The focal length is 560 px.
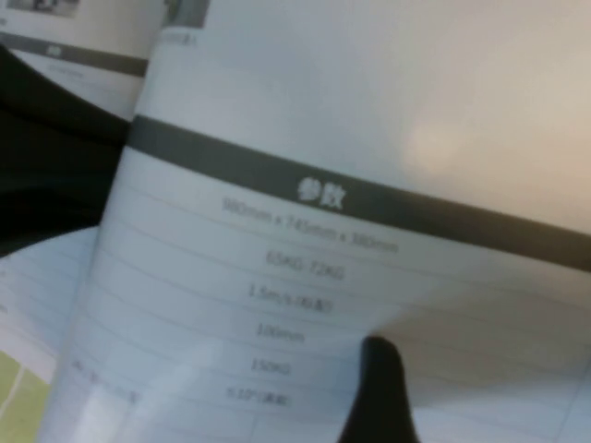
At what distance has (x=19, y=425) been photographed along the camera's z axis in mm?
242

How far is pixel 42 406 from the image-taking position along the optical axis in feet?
0.77

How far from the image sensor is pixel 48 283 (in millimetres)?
231

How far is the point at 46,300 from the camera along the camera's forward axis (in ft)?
0.76

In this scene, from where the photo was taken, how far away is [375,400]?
91mm

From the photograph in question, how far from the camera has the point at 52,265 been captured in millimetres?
230

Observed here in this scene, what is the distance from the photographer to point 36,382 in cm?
23.8

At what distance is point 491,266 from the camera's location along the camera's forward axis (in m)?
0.12

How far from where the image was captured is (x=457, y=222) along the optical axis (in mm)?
121
